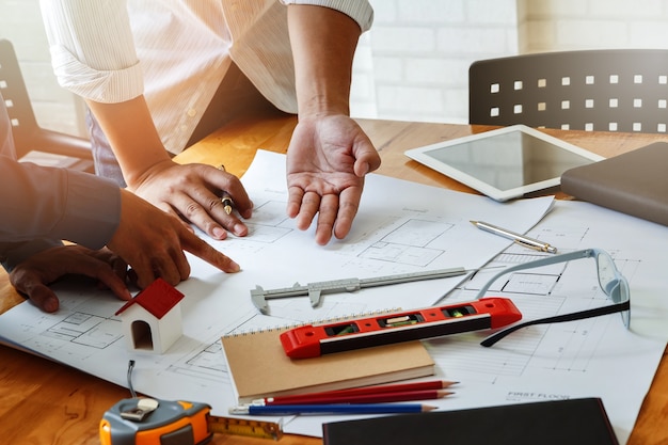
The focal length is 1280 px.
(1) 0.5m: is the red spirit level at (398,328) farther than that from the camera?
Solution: Yes.
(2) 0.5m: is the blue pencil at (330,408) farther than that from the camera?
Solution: Yes.
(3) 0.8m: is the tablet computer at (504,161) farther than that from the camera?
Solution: Yes.
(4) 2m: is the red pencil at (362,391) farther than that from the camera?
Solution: No.
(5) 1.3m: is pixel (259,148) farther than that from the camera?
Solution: Yes.
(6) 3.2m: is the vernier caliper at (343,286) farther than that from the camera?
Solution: No.
